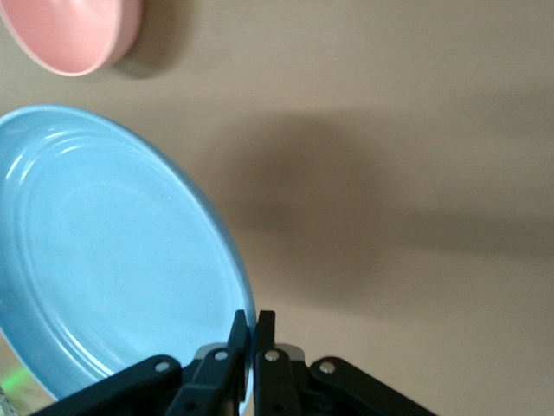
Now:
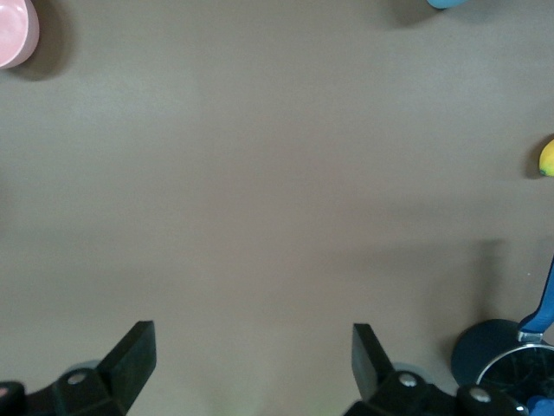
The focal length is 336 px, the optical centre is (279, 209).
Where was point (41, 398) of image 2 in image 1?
on the gripper
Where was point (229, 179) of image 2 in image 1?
[418, 256]
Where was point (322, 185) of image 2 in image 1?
out of view
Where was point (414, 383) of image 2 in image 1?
on the gripper
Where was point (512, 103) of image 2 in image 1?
out of view
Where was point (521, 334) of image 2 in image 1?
out of view
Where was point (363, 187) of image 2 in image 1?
out of view
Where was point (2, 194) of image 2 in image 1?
hidden
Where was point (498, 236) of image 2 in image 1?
out of view
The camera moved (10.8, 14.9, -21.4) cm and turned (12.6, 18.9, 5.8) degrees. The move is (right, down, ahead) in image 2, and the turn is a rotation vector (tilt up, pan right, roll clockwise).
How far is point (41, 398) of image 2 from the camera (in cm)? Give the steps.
Match in image 1: it moves with the camera, so can't triangulate
Depth ≈ 10.2 cm
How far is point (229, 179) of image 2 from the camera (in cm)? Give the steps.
Match in image 1: (418, 256)
Lens distortion: small
Without the rotation = (418, 256) rotated by (-12.6, -18.9, -5.8) degrees = (311, 320)
Parallax in y = 320 - 179 = 141 px
Pixels from centre = 320 - 209 = 111 px
Depth = (focal length × move down - pixels from centre × move ahead) / parallax = (336 × 14.9 - 111 × (-21.4)) / 141 = (5006.4 - (-2375.4)) / 141 = 7381.8 / 141 = 52.4 cm
